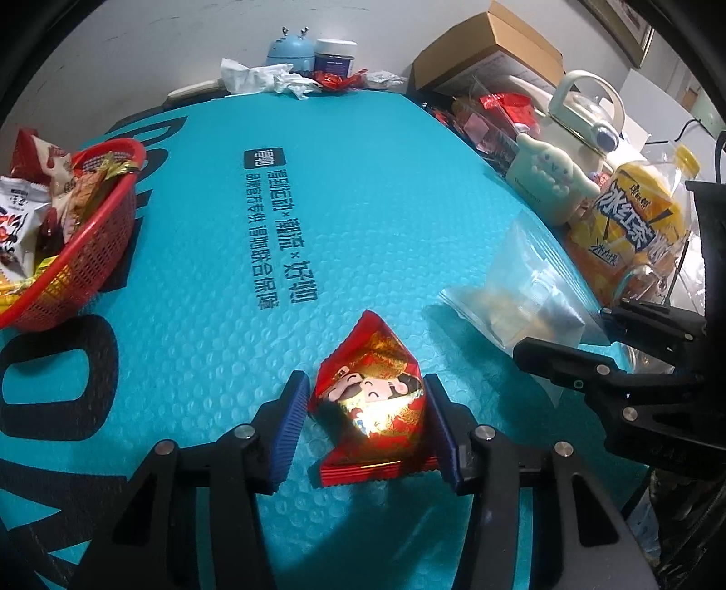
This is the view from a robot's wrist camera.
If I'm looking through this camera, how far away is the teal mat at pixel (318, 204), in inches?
7.7 in.
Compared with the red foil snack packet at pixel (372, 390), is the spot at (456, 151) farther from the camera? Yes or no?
yes
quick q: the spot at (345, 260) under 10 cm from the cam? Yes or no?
no
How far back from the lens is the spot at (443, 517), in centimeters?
Estimated at 10.2 cm.
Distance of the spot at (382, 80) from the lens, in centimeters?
It's 37.8 cm away.
